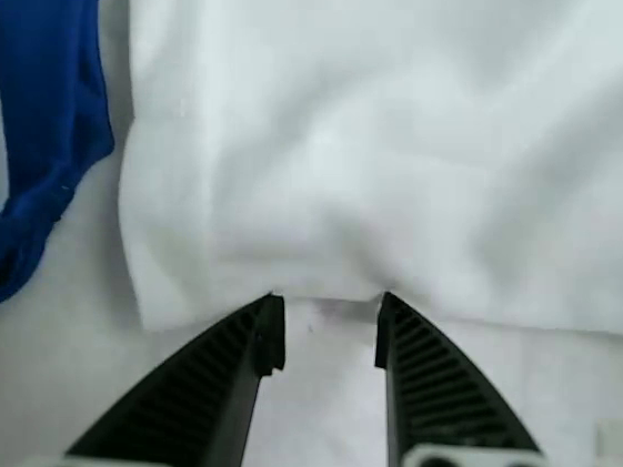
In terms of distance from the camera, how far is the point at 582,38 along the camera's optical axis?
12.1 cm

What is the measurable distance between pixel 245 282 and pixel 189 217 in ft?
0.08

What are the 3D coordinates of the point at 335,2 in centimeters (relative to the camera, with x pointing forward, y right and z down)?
(12.2, 0.6, -5.5)

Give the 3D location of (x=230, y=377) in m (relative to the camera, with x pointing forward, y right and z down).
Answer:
(0.112, -0.018, 0.033)

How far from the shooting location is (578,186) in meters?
0.13

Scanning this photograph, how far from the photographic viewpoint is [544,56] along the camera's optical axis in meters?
0.12

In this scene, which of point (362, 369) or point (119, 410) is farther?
point (362, 369)

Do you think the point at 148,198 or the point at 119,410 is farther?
the point at 148,198

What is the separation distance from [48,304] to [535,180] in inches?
5.35

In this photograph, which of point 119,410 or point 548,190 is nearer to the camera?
point 119,410

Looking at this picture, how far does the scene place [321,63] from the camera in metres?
0.12

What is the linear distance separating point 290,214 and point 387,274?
0.03 meters

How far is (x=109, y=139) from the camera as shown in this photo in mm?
129

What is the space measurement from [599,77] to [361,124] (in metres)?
0.06

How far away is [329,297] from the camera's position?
0.448 feet

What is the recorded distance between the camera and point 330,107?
0.13m

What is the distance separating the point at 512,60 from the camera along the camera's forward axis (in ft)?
0.40

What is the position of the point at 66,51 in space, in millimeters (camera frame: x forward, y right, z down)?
(114, -55, -41)

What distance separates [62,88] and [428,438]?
0.11 meters

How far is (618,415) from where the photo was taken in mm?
136

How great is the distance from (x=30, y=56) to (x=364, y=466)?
0.446ft
